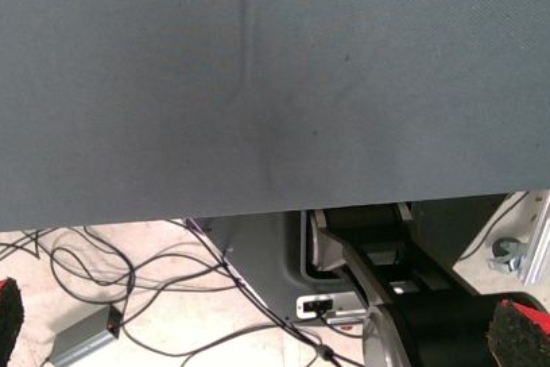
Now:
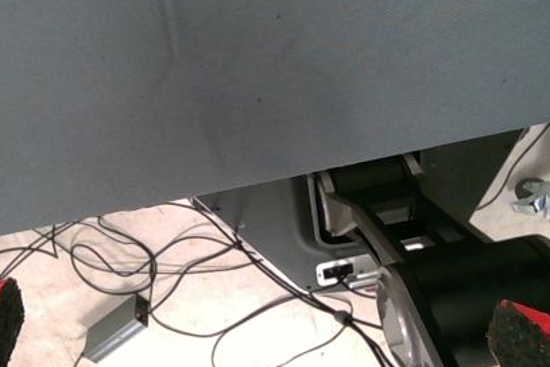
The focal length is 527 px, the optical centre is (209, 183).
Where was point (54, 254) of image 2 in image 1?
[36, 254]
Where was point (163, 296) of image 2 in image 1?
[137, 310]
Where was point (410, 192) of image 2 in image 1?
[400, 236]
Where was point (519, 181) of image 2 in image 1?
[497, 239]
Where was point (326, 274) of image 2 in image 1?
[306, 307]
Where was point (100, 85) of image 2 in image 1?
[170, 98]
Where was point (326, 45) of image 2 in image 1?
[385, 90]
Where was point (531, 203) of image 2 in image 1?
[507, 262]
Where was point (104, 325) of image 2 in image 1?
[74, 332]
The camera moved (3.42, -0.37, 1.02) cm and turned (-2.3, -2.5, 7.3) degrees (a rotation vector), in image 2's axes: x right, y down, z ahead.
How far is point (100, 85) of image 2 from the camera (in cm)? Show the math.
Match in image 1: (170, 98)
Lens distortion: small
With the camera's turn undone = (170, 98) rotated by (2.3, 2.5, -7.3) degrees = (181, 81)
Shift in x = 181 - 100 = 81 px
Pixels from centre = 181 - 209 = -28 px
Depth = (focal length * move right - pixels from centre * move ahead) / shift = (527 * 3.42 - (-28) * 1.02) / 81 = (1802.34 - (-28.56)) / 81 = 1830.9 / 81 = 22.6 cm
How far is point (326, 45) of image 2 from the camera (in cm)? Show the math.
Match in image 1: (385, 90)
Lens distortion: small
With the camera's turn undone = (385, 90) rotated by (2.3, 2.5, -7.3) degrees = (398, 43)
Shift in x = 398 - 326 = 72 px
Pixels from centre = 398 - 209 = 189 px
Depth = (focal length * move right - pixels from centre * move ahead) / shift = (527 * 3.42 - 189 * 1.02) / 72 = (1802.34 - 192.78) / 72 = 1609.56 / 72 = 22.4 cm
